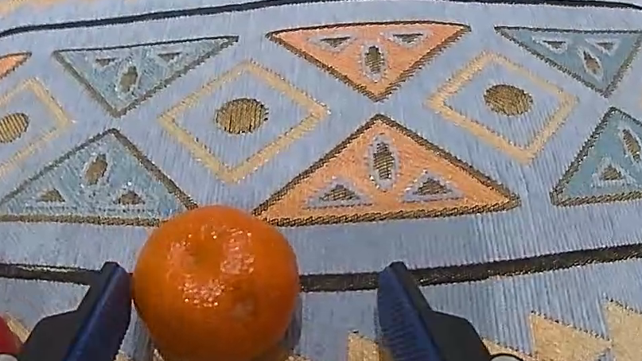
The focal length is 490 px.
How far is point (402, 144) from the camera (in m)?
0.161
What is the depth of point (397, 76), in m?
0.179
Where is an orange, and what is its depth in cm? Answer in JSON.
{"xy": [216, 286], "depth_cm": 10.7}
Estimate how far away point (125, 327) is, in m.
0.111
